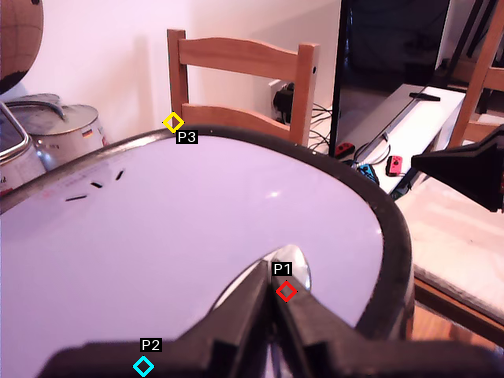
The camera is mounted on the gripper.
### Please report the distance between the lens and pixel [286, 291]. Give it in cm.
~10.3 centimeters.

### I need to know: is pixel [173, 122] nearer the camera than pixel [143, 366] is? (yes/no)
No.

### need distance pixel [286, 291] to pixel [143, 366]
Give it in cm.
~5.6 centimeters.

